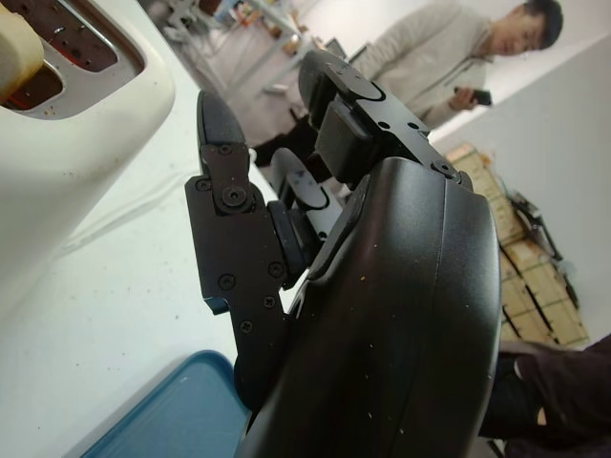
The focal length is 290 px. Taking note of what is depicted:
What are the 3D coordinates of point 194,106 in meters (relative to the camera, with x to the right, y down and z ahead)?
(-0.154, -0.181, 0.440)

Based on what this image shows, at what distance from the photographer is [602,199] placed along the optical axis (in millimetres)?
2190

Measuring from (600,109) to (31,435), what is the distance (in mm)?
3360

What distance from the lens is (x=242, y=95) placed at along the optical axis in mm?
2269

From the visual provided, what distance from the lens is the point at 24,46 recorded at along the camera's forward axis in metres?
0.080

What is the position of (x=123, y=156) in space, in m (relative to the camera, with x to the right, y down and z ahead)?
(-0.060, -0.024, 0.100)

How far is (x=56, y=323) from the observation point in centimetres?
18.8

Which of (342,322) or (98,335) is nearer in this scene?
(342,322)

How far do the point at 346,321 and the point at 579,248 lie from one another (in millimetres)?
3210

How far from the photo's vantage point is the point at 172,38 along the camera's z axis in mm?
1939

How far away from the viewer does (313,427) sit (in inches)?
2.01

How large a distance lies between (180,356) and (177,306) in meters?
0.043

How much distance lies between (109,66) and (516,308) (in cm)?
308.6

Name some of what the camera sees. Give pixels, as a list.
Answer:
- person (449, 66)

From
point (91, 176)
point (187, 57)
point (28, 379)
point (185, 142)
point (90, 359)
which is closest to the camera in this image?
point (91, 176)

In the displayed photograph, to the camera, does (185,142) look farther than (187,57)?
No

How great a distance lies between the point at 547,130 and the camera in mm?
2293

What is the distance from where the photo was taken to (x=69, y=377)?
180mm
